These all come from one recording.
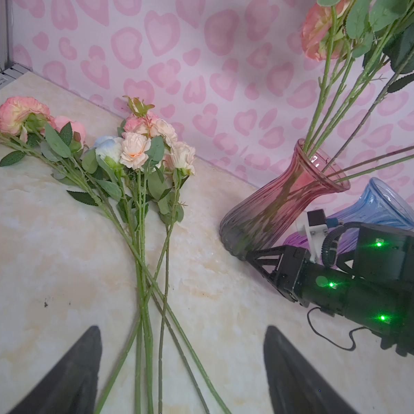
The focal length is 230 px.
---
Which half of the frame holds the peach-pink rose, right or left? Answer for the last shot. right
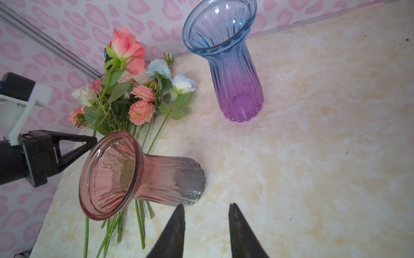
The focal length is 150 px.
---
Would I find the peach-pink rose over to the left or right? left
